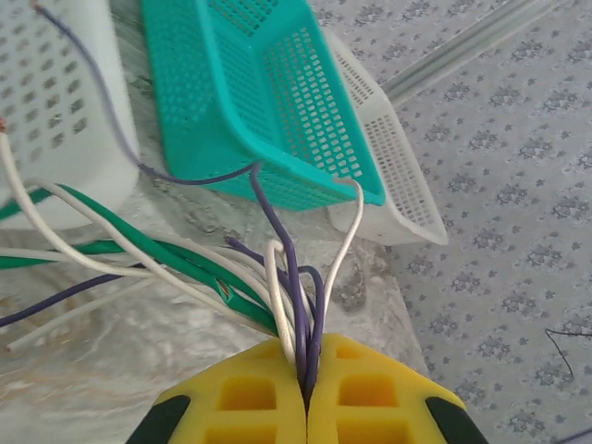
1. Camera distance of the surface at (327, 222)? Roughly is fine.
Maybe 52 centimetres.
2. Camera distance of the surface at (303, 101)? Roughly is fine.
Maybe 50 centimetres.
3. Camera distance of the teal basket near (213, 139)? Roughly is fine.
Maybe 26 centimetres.
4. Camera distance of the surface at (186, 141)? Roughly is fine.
Maybe 28 centimetres.
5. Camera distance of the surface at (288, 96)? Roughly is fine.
Maybe 51 centimetres.
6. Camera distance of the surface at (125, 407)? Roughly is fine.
Maybe 21 centimetres.
